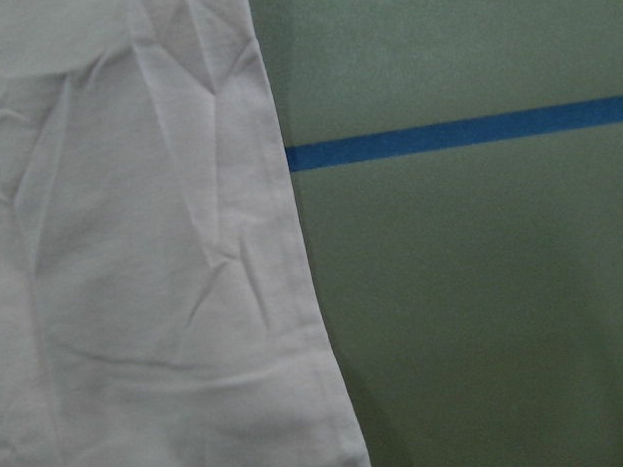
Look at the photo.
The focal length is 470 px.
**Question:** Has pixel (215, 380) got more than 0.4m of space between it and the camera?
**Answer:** no

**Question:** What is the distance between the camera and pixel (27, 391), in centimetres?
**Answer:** approx. 17.6cm

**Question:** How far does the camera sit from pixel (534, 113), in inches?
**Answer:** approx. 7.0in

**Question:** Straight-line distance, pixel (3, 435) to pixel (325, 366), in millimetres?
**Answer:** approx. 126mm

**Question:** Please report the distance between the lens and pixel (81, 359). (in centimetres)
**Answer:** approx. 17.7cm

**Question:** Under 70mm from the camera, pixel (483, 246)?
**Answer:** no

